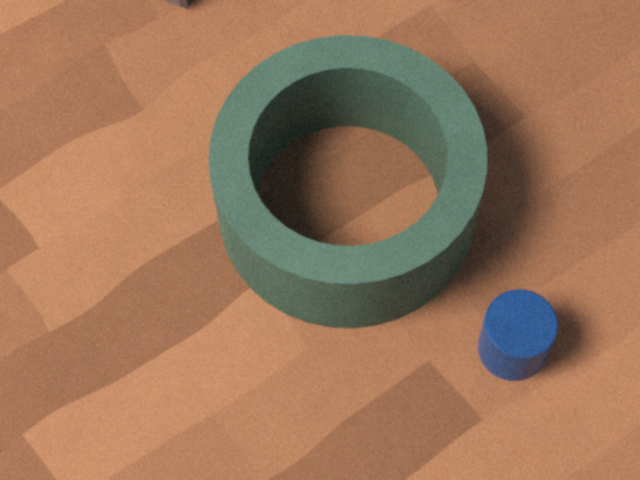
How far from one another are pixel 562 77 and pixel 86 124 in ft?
0.672

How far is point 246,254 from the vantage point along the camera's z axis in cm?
51.5

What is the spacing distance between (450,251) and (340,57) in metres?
0.090

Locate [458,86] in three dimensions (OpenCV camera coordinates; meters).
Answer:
(0.054, -0.060, 0.531)

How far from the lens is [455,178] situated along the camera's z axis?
515mm

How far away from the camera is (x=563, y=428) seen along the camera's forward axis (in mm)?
525

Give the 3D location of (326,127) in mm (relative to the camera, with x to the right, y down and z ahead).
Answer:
(3, -48, 578)

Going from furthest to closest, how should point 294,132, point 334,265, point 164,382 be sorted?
point 294,132
point 164,382
point 334,265

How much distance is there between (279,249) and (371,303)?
1.69 inches

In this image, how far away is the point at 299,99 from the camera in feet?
1.795

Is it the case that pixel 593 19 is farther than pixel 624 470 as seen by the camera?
Yes

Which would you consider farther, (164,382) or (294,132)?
(294,132)

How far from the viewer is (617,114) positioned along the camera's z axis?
0.579 meters

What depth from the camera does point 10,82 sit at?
0.590 metres

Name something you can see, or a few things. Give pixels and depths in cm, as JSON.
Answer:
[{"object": "cylinder", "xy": [517, 334], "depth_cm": 50.9}]

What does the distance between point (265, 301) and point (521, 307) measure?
103 mm

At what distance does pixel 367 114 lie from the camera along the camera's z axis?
0.567 metres

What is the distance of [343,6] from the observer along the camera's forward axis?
0.603 metres
